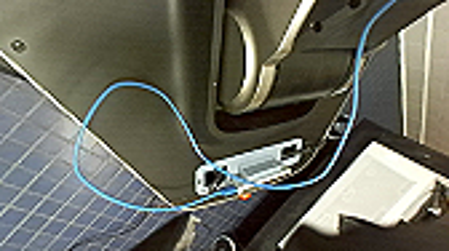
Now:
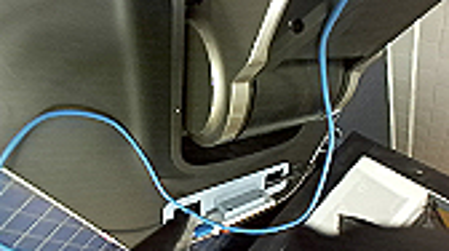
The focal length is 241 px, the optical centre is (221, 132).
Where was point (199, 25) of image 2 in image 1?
[235, 12]
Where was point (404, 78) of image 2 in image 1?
[418, 67]
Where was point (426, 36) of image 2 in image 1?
[440, 23]
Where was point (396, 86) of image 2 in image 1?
[409, 76]
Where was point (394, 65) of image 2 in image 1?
[407, 54]
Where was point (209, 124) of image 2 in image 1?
[241, 94]
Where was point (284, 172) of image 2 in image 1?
[298, 147]
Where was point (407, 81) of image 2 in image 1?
[421, 71]
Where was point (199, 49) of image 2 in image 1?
[234, 31]
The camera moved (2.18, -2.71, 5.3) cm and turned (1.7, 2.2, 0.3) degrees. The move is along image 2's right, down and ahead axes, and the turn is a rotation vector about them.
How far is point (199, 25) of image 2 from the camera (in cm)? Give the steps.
Match in image 1: (235, 12)
Lens distortion: small
Without the rotation = (235, 12) rotated by (-1.7, -2.2, -0.3) degrees = (225, 21)
Disparity in x = 225 − 199 = 26 px
Pixels from centre = 225 − 221 = 4 px
Depth = (focal length × move right − pixels from centre × move ahead) ÷ disparity = (241 × 2.18 − 4 × 5.3) ÷ 26 = (525.38 − 21.2) ÷ 26 = 504.18 ÷ 26 = 19.4 cm
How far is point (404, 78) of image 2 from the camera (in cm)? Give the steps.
Match in image 1: (418, 67)
Lens distortion: small
Without the rotation = (418, 67) rotated by (-1.7, -2.2, -0.3) degrees = (401, 75)
Disparity in x = 401 − 404 = -3 px, too small to triangulate
Depth ≈ 120.9 cm
